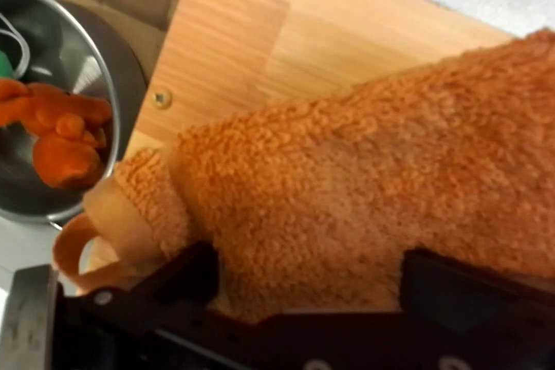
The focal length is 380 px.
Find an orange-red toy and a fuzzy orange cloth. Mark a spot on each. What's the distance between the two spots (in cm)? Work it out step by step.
Orange-red toy: at (64, 117), depth ≈ 21.2 cm
Fuzzy orange cloth: at (318, 184), depth ≈ 10.7 cm
Gap in the image plane ≈ 12.5 cm
Depth gap = 21.2 − 10.7 = 10.5 cm
Straight-line distance = √(gap in the image plane² + depth gap²) = √(12.5² + 10.5²) = 16.3 cm
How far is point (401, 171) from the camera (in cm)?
10.5
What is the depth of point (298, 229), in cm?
11.2
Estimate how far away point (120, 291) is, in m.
0.10
